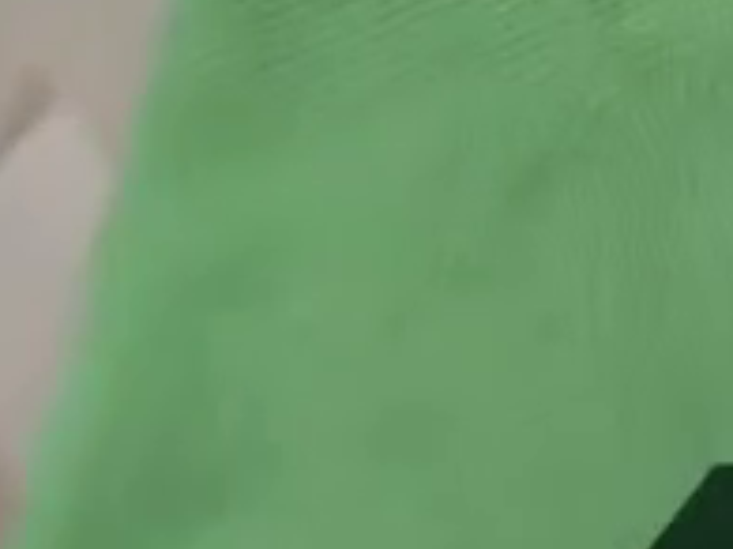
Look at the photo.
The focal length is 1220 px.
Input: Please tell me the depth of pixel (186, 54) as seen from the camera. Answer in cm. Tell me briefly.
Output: Approximately 18 cm.
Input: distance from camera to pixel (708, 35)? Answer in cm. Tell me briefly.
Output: Depth: 15 cm.
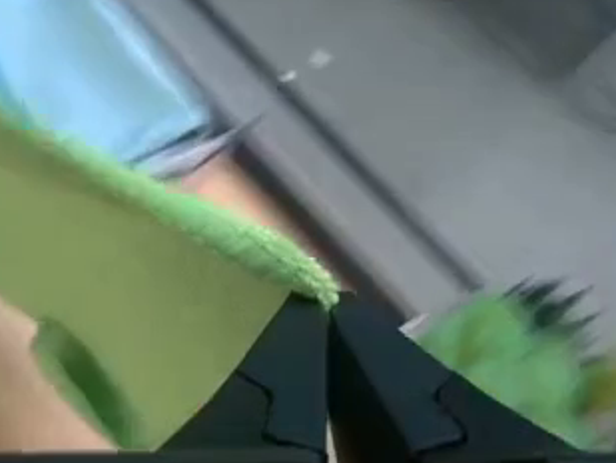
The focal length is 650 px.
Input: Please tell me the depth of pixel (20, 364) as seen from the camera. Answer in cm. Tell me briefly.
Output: Approximately 36 cm.
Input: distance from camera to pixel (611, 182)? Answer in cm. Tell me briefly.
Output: Depth: 248 cm.
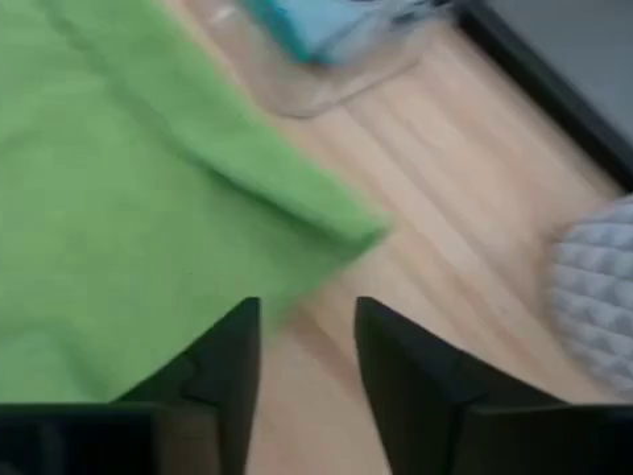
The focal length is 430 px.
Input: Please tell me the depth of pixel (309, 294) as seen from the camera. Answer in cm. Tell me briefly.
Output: Approximately 25 cm.
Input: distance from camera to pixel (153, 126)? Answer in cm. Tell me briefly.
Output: Depth: 26 cm.
